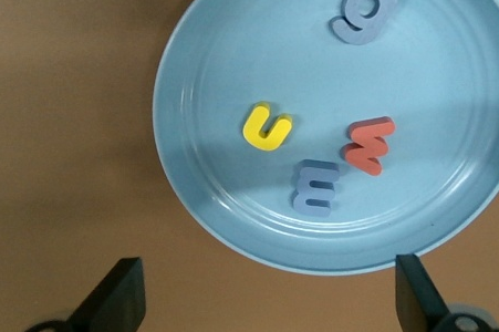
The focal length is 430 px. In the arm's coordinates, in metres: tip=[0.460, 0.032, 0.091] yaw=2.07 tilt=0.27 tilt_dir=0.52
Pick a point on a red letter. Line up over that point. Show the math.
Red letter: at (368, 144)
Spot straight below the gripper: (277, 147)
Gap right in the image ≈ 0.052 m
Gap up in the image ≈ 0.005 m
Image right, in the arm's axes = (cos(yaw), sin(yaw)) = (cos(2.07), sin(2.07)) = (-0.479, 0.878)
Image up, in the arm's axes = (-sin(yaw), cos(yaw)) = (-0.878, -0.479)
Move = gap right × image right + gap up × image up = 0.052 × (-0.479, 0.878) + 0.005 × (-0.878, -0.479) = (-0.029, 0.043) m
New position = tip + move = (0.460, 0.032) + (-0.029, 0.043) = (0.431, 0.075) m
Distance to move = √((-0.029)² + 0.043²) = 0.052 m
Lined up before moving (within 0.02 m)? 0.052 ≥ 0.02, so no
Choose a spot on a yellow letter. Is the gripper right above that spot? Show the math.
Yellow letter: at (257, 130)
Spot straight below the gripper: (277, 147)
Gap right in the image ≈ -0.011 m
Gap up in the image ≈ 0.015 m
Image right, in the arm's axes = (cos(yaw), sin(yaw)) = (cos(2.07), sin(2.07)) = (-0.479, 0.878)
Image up, in the arm's axes = (-sin(yaw), cos(yaw)) = (-0.878, -0.479)
Move = gap right × image right + gap up × image up = -0.011 × (-0.479, 0.878) + 0.015 × (-0.878, -0.479) = (-0.008, -0.017) m
New position = tip + move = (0.460, 0.032) + (-0.008, -0.017) = (0.452, 0.015) m
Distance to move = √((-0.008)² + (-0.017)²) = 0.019 m
Lined up (within 0.02 m)? 0.019 < 0.02, so yes
